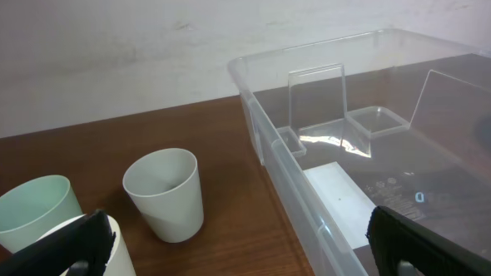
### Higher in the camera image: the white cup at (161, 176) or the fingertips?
The white cup at (161, 176)

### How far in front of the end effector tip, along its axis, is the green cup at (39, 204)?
16.1 cm

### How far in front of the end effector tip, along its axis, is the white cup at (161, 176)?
19.1 cm

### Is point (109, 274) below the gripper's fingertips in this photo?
Yes

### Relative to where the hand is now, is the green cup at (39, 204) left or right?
Left

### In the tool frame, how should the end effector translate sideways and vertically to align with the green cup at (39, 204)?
Left 23.0 cm and down 14.0 cm

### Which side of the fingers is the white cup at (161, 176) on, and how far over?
Left 9.6 cm

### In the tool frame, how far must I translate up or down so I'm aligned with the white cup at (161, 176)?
Down 12.2 cm

